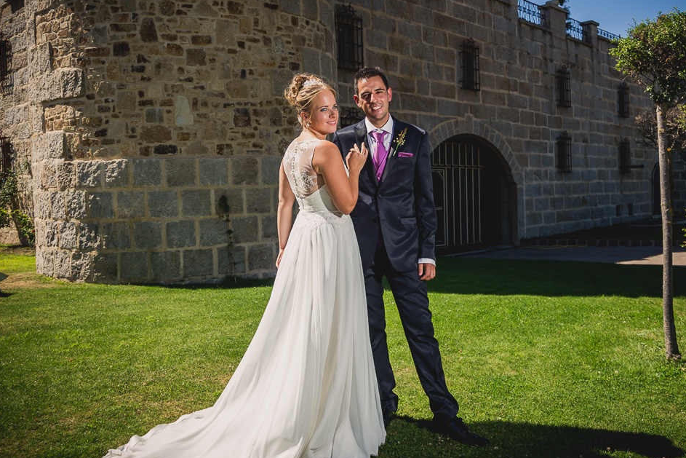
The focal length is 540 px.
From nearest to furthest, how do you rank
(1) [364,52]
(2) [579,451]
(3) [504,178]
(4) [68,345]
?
(2) [579,451] < (4) [68,345] < (1) [364,52] < (3) [504,178]

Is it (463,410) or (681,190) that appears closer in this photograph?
(463,410)

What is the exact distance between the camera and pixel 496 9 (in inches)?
549

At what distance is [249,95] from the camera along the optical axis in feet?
28.8

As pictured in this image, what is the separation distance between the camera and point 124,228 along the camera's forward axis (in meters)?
8.48

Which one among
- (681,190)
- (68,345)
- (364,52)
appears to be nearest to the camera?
(68,345)

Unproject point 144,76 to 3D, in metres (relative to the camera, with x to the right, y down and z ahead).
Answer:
(-2.98, -2.32, 8.37)

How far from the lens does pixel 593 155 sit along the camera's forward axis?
17.5m

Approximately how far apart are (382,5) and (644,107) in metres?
13.6

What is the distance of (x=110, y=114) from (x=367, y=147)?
20.9 feet

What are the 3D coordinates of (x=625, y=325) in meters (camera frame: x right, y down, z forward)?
(3.00, 1.03, 5.52)

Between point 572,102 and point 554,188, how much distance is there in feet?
10.0

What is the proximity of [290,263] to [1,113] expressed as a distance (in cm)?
1385

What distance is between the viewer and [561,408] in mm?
3548

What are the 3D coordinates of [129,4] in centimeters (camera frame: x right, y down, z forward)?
(-317, -336, 828)

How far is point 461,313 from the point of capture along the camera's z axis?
20.7ft

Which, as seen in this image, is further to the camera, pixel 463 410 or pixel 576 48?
pixel 576 48

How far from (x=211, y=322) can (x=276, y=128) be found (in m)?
3.88

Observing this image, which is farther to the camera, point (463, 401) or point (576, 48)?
point (576, 48)

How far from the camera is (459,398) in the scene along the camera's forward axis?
3815 mm

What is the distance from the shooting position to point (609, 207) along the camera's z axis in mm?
18298

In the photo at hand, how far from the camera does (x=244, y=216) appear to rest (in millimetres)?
8916

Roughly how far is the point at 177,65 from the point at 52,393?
5578mm
